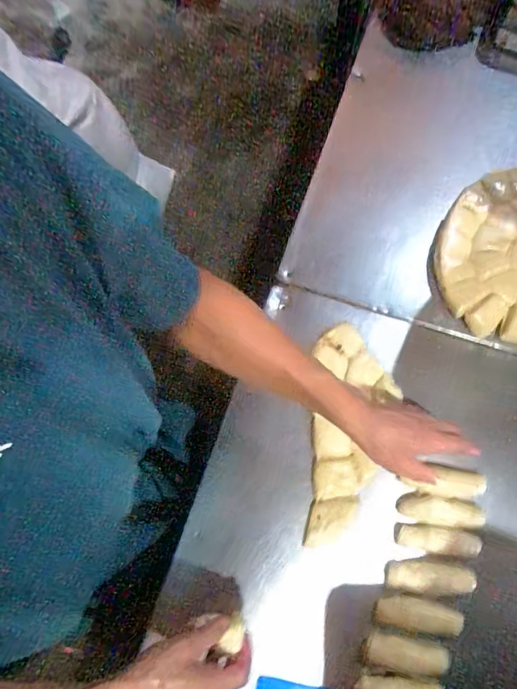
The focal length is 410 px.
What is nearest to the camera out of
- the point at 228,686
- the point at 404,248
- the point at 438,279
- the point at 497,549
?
the point at 228,686

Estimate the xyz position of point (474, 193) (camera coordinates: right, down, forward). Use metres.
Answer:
(0.333, -0.220, 0.636)

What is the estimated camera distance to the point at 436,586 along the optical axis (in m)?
0.42

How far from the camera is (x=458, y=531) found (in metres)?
0.45

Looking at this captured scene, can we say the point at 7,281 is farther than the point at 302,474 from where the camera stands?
No

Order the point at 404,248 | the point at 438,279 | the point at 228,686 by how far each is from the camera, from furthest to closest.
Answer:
the point at 404,248, the point at 438,279, the point at 228,686

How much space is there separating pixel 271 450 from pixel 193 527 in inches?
5.51

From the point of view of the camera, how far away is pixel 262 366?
407 mm

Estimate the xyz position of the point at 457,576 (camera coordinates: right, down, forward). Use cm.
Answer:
(24.5, 28.4, 42.8)

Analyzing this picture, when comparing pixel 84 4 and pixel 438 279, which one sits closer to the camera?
pixel 84 4

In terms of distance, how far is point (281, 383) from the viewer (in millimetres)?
407

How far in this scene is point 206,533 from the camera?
1.619ft

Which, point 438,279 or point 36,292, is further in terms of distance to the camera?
point 438,279

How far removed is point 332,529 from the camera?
46.1 centimetres

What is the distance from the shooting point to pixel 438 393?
58.2cm

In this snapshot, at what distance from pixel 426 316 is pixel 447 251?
3.99 inches

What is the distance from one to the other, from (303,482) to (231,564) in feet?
0.45

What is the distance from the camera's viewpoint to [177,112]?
0.43 meters

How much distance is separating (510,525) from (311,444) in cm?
28.3

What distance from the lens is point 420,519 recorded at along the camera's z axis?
45.9 cm

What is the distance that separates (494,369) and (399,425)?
0.872ft

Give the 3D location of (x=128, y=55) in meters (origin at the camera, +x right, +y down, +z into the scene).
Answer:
(-0.099, -0.223, 0.392)

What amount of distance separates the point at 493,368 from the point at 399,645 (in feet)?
1.30
